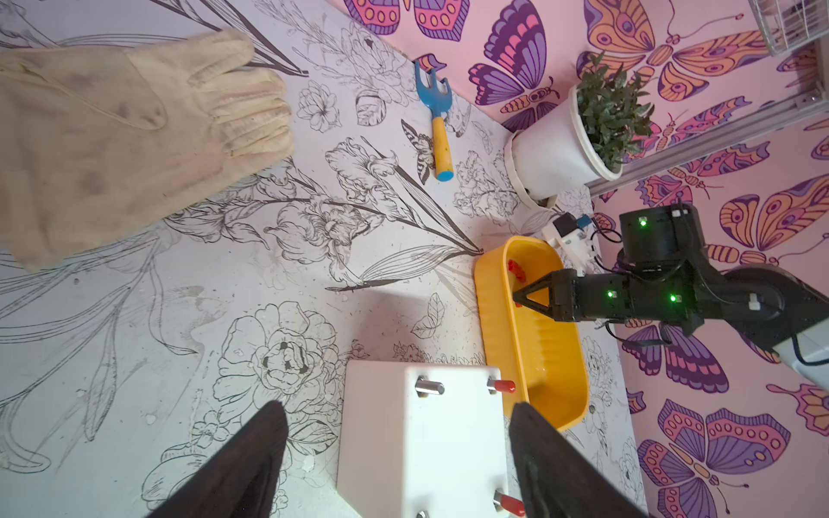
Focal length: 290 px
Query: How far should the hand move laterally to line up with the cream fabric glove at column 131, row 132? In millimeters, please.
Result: 218 millimeters to the left.
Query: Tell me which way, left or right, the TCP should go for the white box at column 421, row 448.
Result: Right.
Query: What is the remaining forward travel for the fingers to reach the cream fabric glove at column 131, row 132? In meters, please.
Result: 0.189 meters.
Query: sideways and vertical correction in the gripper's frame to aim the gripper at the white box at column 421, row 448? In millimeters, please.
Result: 15 millimeters to the right; 118 millimeters down.
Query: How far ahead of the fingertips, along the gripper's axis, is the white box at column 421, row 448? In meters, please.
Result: 0.062 meters.
